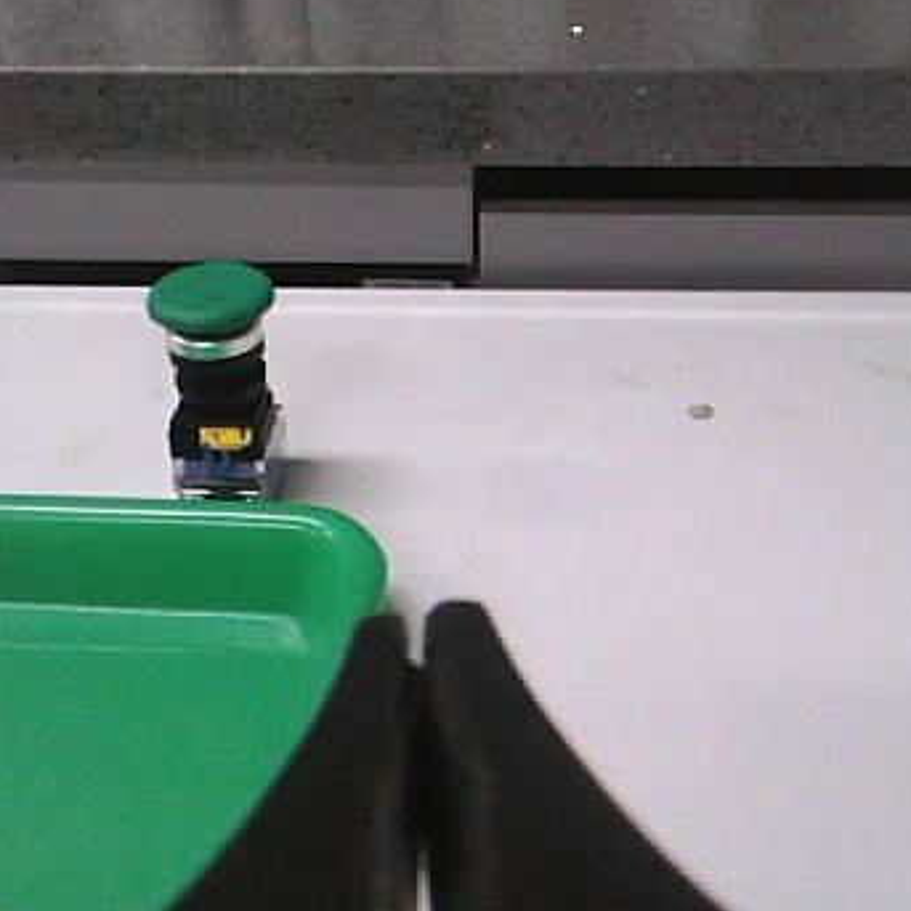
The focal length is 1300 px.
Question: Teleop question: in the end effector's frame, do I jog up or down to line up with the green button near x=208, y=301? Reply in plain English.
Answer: In the gripper's own frame, the vertical direction toward the green button near x=208, y=301 is down.

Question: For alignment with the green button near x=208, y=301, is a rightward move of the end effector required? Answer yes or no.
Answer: no

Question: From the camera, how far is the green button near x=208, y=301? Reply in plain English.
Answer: The camera is separated from the green button near x=208, y=301 by 38.6 cm.

